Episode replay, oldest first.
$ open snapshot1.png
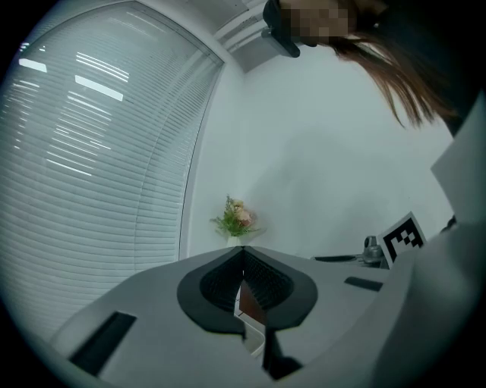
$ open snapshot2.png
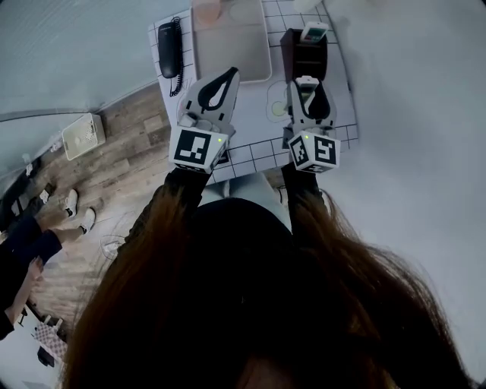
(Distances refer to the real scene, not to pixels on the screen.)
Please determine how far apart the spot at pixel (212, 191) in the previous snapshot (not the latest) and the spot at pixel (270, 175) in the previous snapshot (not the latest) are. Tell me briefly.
Just about 11.5 inches.
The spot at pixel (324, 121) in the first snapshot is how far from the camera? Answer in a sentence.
The camera is 17.2 inches from the spot at pixel (324, 121) in the first snapshot.
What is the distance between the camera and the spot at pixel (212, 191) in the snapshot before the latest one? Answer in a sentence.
It's roughly 20.1 inches from the lens.
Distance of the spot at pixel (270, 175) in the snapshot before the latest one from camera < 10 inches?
No.
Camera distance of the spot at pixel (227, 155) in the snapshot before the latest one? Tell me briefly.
Approximately 24.5 inches.
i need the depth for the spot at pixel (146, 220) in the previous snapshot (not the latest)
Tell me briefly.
Estimated at 12.2 inches.
